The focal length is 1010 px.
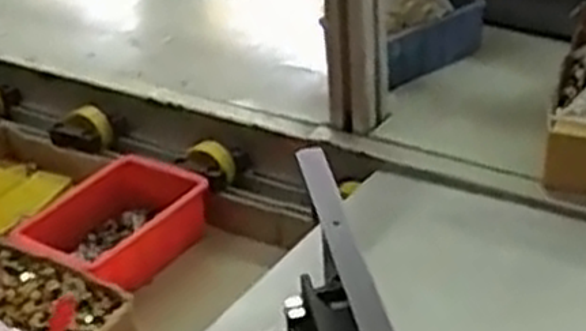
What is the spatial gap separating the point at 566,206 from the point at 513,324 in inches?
5.50

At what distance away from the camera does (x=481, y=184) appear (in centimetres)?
78.8

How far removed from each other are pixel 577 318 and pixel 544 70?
323 mm

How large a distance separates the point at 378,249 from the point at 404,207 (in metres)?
0.061

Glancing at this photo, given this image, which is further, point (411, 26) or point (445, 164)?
point (411, 26)

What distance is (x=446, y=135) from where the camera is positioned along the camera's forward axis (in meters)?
0.848

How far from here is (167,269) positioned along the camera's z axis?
87.2 cm

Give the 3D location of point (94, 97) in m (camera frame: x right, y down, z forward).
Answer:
(-0.194, -0.067, 0.997)

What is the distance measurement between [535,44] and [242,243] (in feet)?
1.107

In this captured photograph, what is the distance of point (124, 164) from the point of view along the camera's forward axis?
0.900 meters

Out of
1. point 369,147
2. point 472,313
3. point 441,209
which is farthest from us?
point 369,147

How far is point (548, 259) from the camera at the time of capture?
70.3 centimetres

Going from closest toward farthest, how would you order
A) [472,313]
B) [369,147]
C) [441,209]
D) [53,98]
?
[472,313]
[441,209]
[369,147]
[53,98]

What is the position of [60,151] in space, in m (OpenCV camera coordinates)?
(-0.220, -0.013, 0.967)

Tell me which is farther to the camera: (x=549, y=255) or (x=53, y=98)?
(x=53, y=98)

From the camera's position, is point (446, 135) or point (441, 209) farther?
point (446, 135)

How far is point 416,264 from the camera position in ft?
2.301

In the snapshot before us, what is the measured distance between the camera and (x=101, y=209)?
0.886 metres

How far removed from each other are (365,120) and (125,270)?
0.234 metres

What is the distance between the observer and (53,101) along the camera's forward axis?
106.6 cm

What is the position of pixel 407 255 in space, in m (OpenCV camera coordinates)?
(0.081, 0.063, 0.713)

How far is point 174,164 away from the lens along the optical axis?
2.975ft

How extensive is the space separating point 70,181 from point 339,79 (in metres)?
0.273
